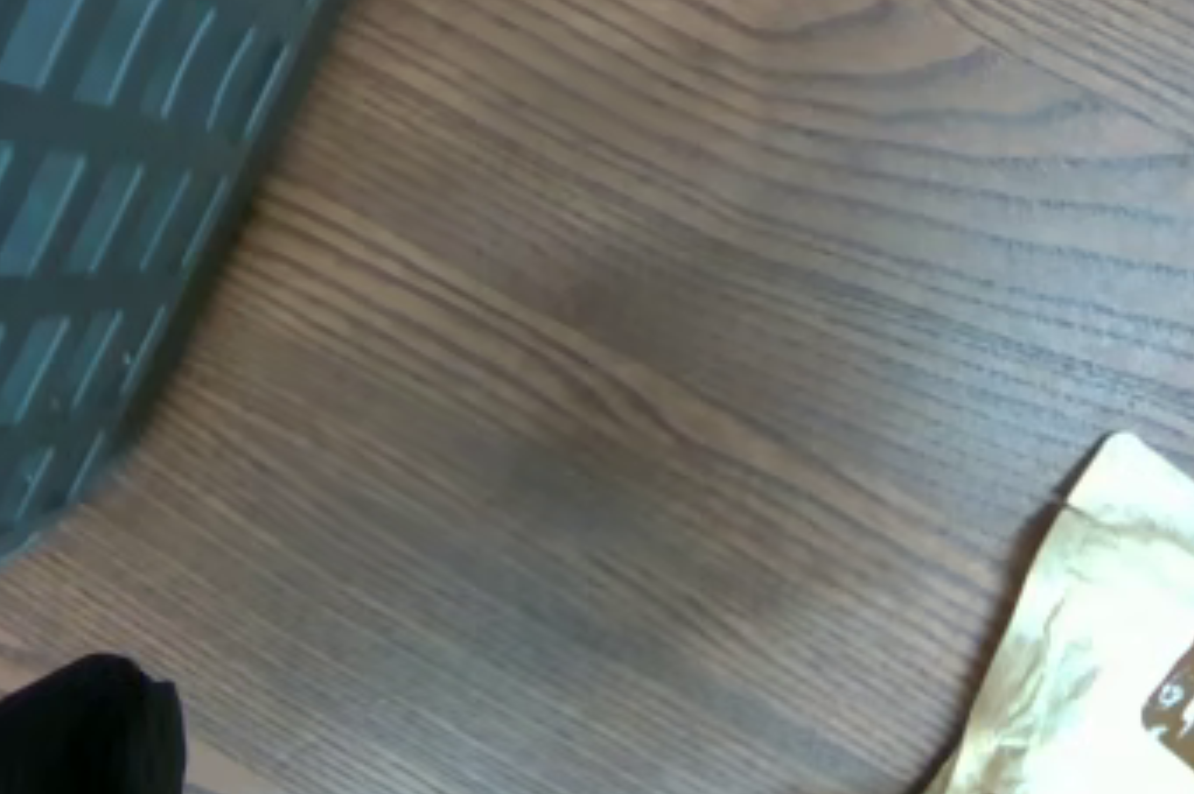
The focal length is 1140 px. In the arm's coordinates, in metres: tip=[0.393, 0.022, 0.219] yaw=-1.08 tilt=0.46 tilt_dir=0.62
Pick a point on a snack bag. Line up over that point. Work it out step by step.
Snack bag: pixel (1171, 631)
Where the gripper would land: (756, 446)
Gap right in the picture ≈ 0.111 m
Gap up in the picture ≈ -0.046 m
Picture right, in the arm's axes = (cos(yaw), sin(yaw)) = (cos(-1.08), sin(-1.08)) = (0.471, -0.882)
Picture up, in the arm's axes = (-sin(yaw), cos(yaw)) = (0.882, 0.471)
Move = gap right × picture right + gap up × picture up = 0.111 × (0.471, -0.882) + (-0.046) × (0.882, 0.471) = (0.012, -0.120) m
Goal = tip + move = (0.393, 0.022) + (0.012, -0.120) = (0.405, -0.098) m
Length of the move = √(0.012² + (-0.120)²) = 0.121 m
Already lined up (within 0.02 m)? 0.121 ≥ 0.02, so no
